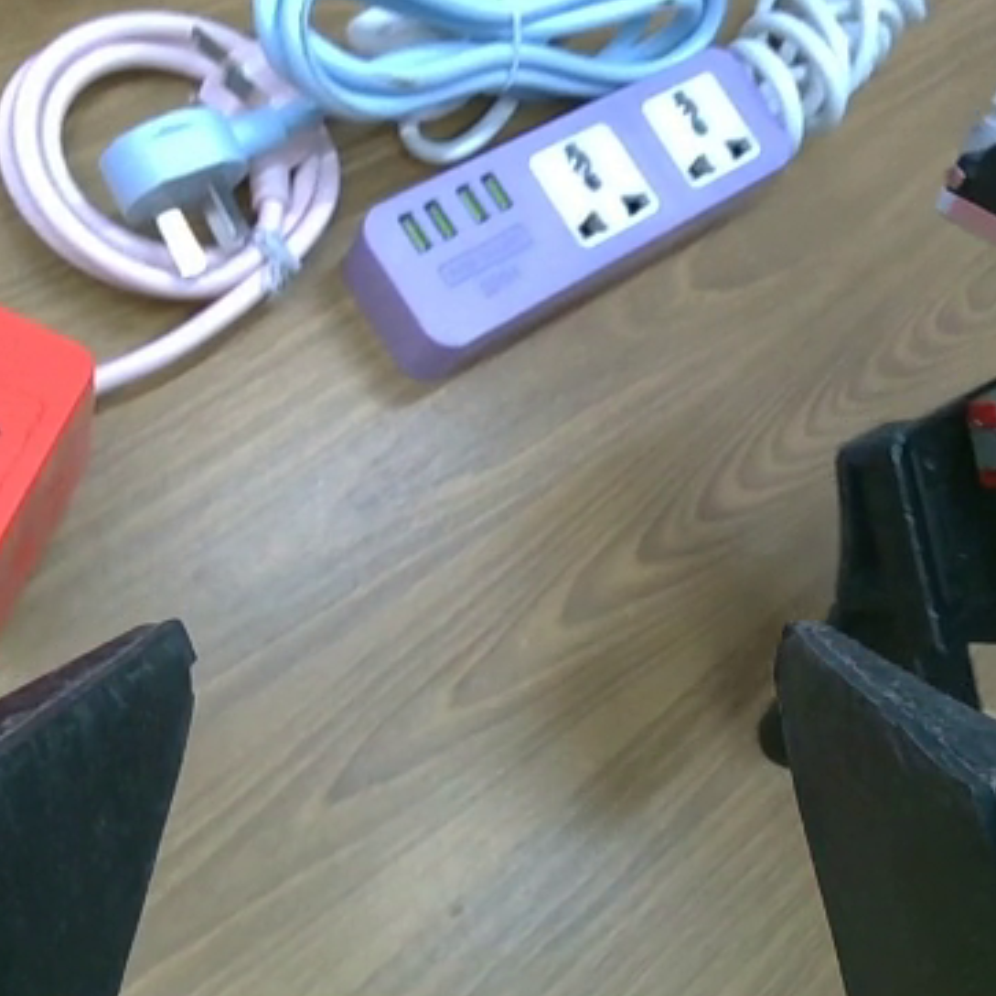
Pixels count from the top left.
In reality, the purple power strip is 5.2 cm wide.
